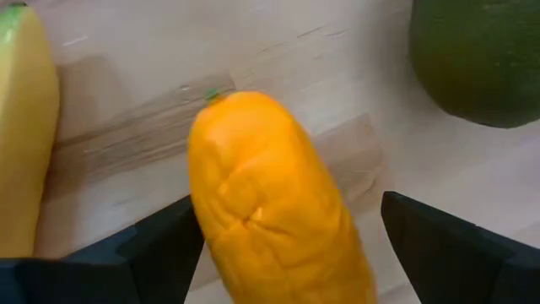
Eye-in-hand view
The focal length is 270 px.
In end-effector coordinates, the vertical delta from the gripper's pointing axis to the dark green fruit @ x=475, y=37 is 6 centimeters up.
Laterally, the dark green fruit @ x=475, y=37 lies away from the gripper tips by 4 centimeters to the right.
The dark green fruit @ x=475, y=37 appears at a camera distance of 7 centimeters.
